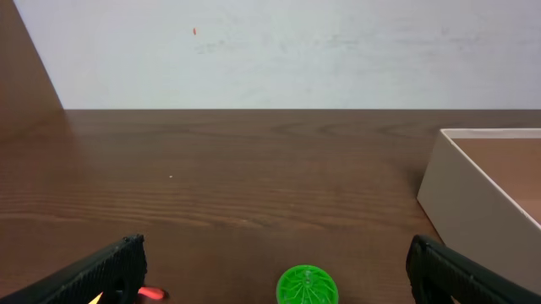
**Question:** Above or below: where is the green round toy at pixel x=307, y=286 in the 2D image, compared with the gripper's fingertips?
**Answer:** below

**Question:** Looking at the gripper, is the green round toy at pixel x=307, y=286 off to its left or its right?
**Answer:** right

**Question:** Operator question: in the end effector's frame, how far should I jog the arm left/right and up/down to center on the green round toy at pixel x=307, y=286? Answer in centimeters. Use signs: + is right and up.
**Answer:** (+3.0, -12.9)

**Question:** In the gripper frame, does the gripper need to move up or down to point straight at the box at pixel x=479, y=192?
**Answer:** down

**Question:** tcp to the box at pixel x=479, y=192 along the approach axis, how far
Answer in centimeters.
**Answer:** 13.0

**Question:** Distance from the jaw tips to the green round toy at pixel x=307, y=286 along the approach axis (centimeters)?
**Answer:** 8.5

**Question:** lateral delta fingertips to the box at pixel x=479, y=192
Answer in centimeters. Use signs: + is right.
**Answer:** +18.4

